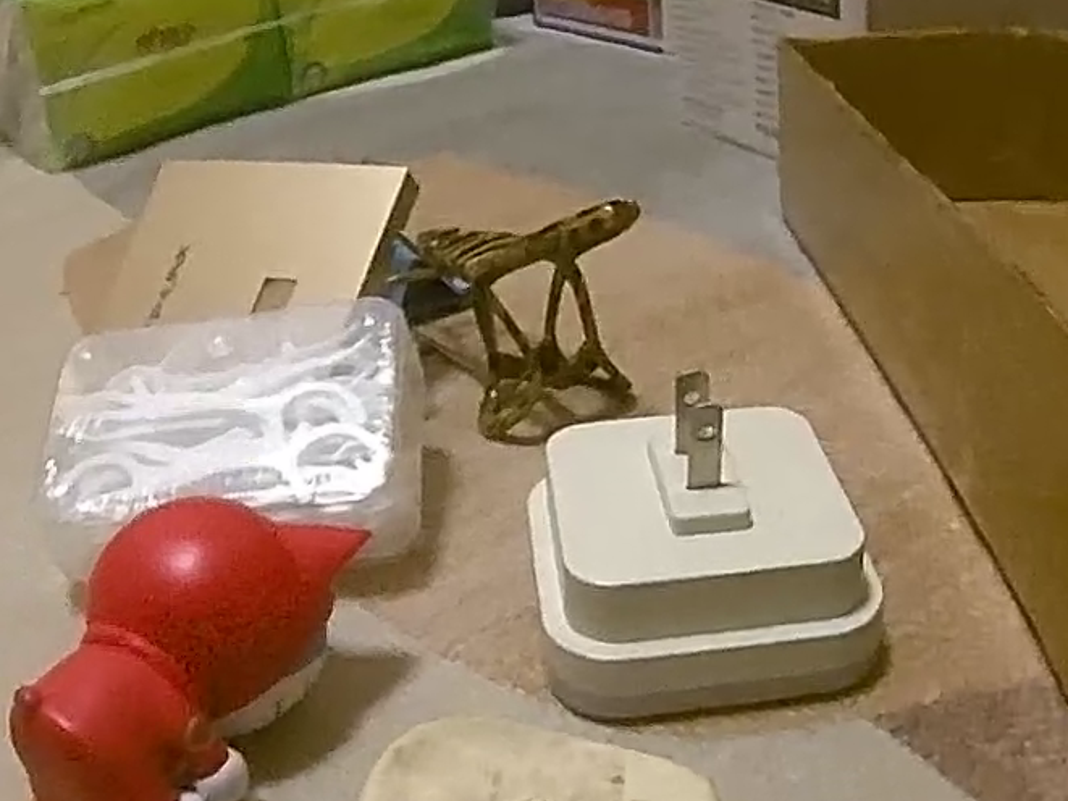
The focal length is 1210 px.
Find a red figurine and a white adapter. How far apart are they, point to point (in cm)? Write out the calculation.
Red figurine: at (206, 603), depth ≈ 20.1 cm
White adapter: at (700, 545), depth ≈ 21.3 cm
Gap across the image ≈ 8.6 cm
Depth gap = 21.3 - 20.1 = 1.2 cm
Total distance = √(gap across the image² + depth gap²) = √(8.6² + 1.2²) = 8.7 cm
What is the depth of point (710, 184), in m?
0.441
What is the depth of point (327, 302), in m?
0.299
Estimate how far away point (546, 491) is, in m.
0.248
